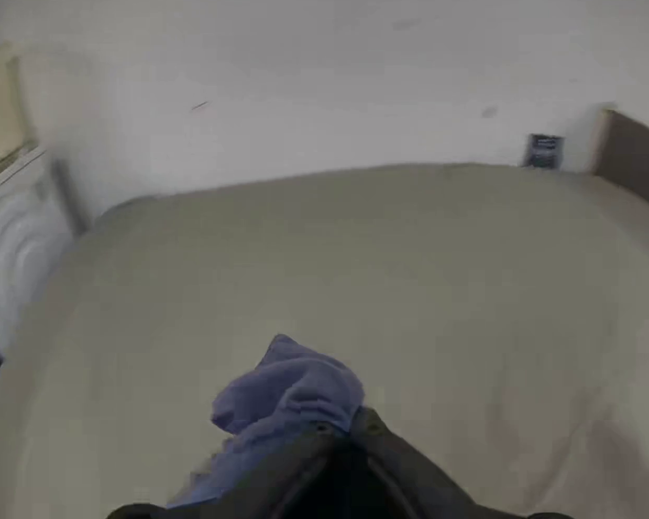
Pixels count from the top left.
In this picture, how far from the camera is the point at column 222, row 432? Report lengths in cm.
30.5cm
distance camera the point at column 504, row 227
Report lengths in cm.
59.9cm
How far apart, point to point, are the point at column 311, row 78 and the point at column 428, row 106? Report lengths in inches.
15.3in
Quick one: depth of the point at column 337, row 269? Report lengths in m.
0.525m
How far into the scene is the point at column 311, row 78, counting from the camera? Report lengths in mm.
810mm
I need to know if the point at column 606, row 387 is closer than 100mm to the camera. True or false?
false
